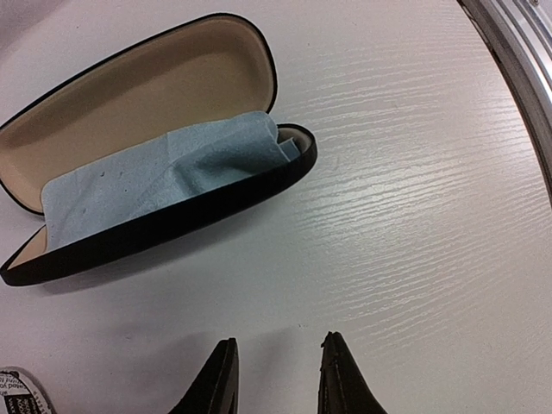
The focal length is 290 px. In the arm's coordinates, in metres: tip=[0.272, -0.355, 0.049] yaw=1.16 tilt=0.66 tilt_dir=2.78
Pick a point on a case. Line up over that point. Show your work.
Case: pixel (205, 69)
Spot straight below the gripper: (271, 329)
Offset right in the image: about -0.029 m
Offset up in the image: about 0.120 m
Image right, in the arm's axes = (cos(yaw), sin(yaw)) = (cos(1.16), sin(1.16)) = (0.399, 0.917)
Image up, in the arm's axes = (-sin(yaw), cos(yaw)) = (-0.917, 0.399)
Move = offset right * image right + offset up * image up = -0.029 * (0.399, 0.917) + 0.120 * (-0.917, 0.399) = (-0.122, 0.021) m
New position = tip + move = (0.272, -0.355) + (-0.122, 0.021) = (0.150, -0.334) m
Length of the move = sqrt((-0.122)^2 + 0.021^2) = 0.124 m
Lined up before the move (within 0.02 m)? 0.124 >= 0.02, so no
